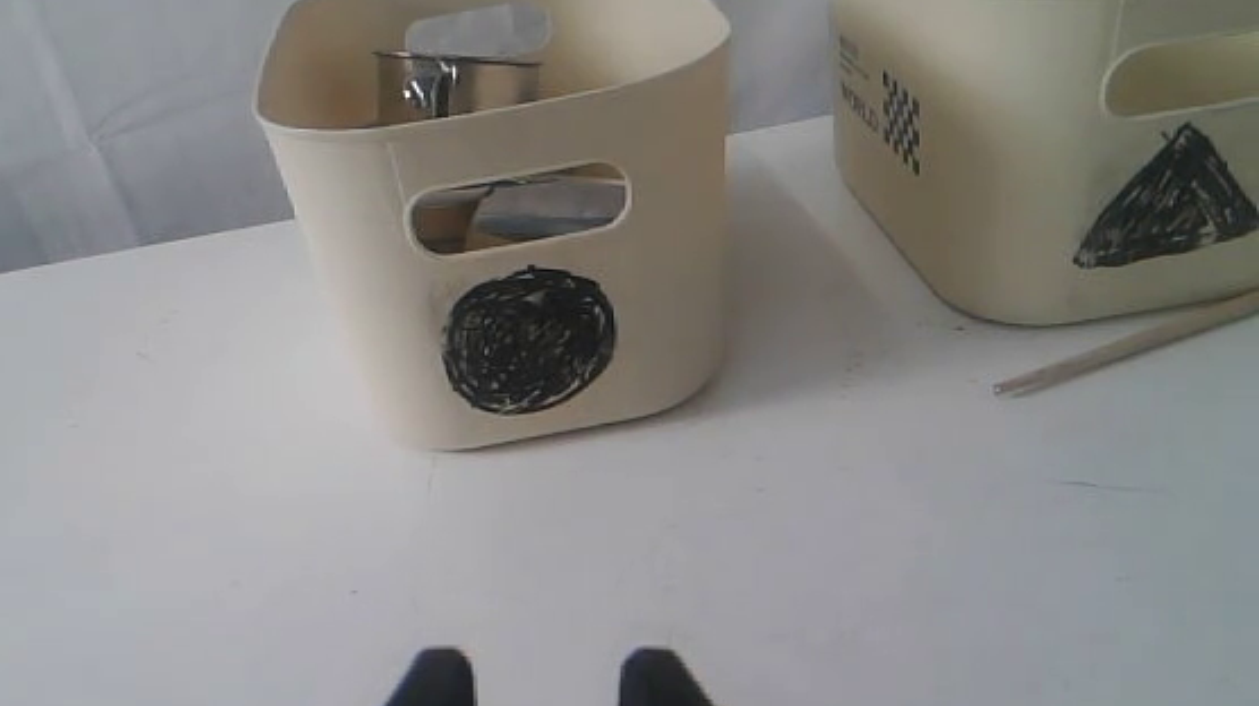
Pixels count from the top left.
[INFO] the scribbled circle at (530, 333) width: 6.8 centimetres.
